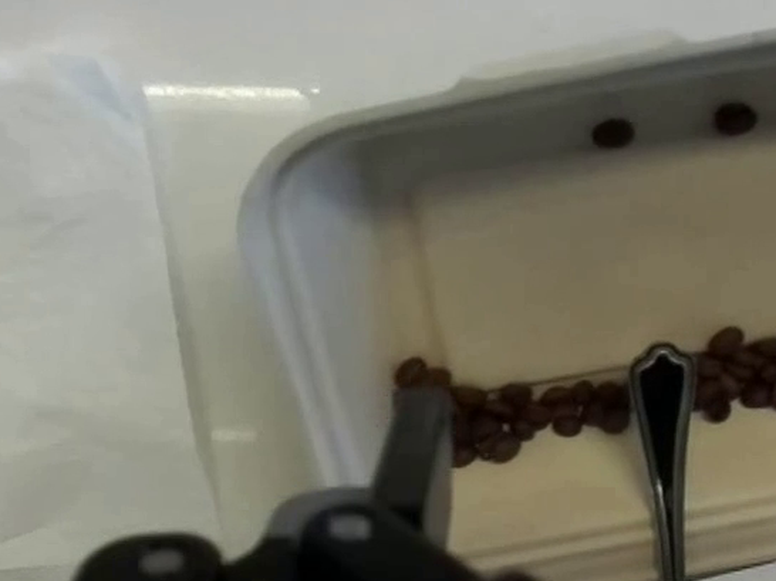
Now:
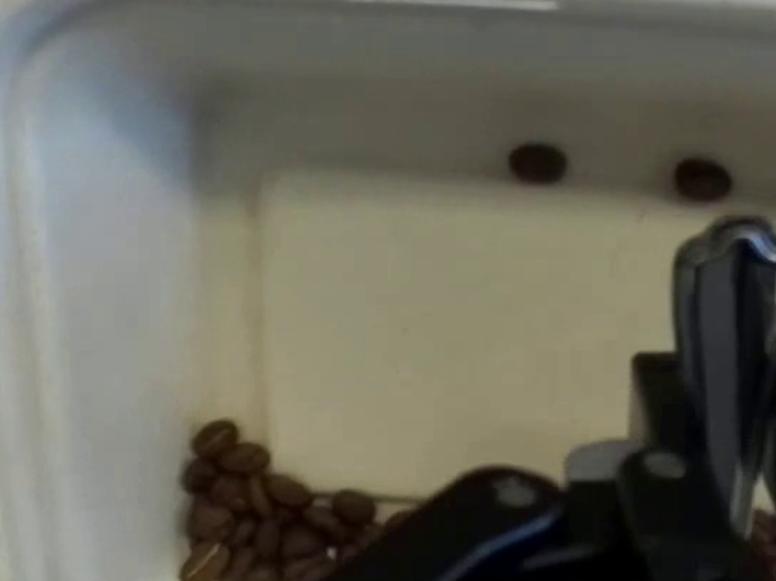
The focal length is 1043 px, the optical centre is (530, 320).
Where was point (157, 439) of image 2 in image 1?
[375, 382]
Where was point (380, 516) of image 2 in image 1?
[535, 395]
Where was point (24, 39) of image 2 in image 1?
[284, 171]
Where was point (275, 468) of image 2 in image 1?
[455, 381]
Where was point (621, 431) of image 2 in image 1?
[700, 300]
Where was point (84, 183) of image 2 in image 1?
[316, 239]
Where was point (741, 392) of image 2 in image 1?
moved
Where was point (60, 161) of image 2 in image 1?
[303, 232]
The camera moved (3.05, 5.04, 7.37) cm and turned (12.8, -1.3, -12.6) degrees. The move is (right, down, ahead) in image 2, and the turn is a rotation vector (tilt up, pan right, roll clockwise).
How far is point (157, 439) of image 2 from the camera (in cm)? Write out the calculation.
Match in image 1: (375, 382)
Lens distortion: small
With the camera's turn undone = (375, 382) rotated by (-12.8, 1.3, 12.6) degrees = (358, 586)
Disparity in x = 358 - 157 = 201 px
Pixels from centre = 358 - 530 = -172 px
Depth = (focal length · move right - pixels from centre · move ahead) / disparity = (1043 · 3.05 - (-172) · 7.37) / 201 = (3181.15 - (-1267.64)) / 201 = 4448.79 / 201 = 22.1 cm
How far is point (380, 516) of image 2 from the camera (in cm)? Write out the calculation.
Match in image 1: (535, 395)
Lens distortion: small
With the camera's turn undone = (535, 395) rotated by (-12.8, 1.3, 12.6) degrees = (516, 637)
Disparity in x = 516 - 380 = 136 px
Pixels from centre = 516 - 530 = -14 px
Depth = (focal length · move right - pixels from centre · move ahead) / disparity = (1043 · 3.05 - (-14) · 7.37) / 136 = (3181.15 - (-103.18)) / 136 = 3284.33 / 136 = 24.1 cm
